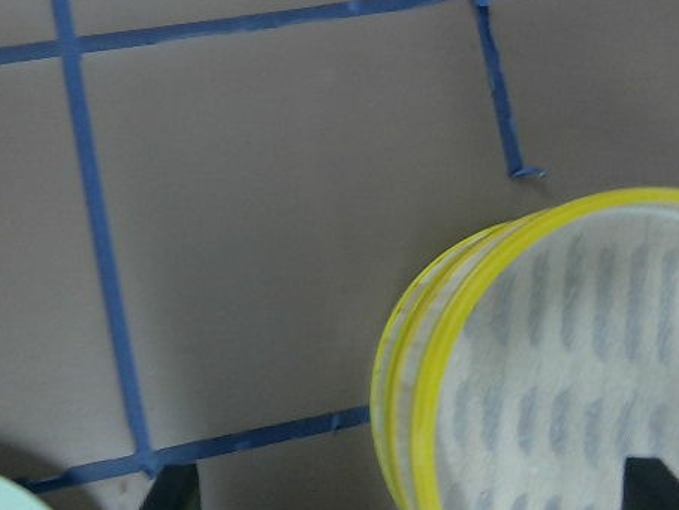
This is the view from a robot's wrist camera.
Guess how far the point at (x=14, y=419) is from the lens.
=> Roughly 391 mm.
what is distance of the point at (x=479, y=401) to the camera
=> Roughly 328 mm from the viewpoint.
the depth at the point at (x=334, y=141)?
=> Close to 408 mm.
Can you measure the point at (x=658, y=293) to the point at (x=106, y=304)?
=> It's about 290 mm.
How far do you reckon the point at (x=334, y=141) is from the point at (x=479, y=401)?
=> About 171 mm.
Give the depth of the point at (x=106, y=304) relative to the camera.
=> Estimated at 397 mm.
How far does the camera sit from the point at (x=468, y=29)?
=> About 415 mm.
